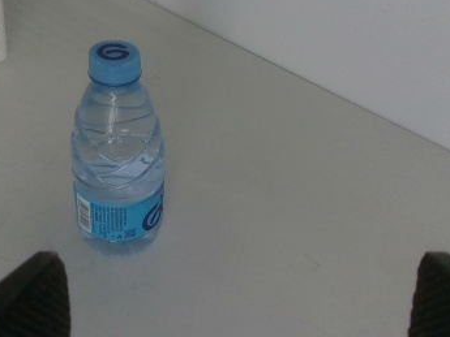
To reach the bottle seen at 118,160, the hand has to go left.
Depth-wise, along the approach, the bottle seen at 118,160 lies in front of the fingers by 23.9 centimetres.
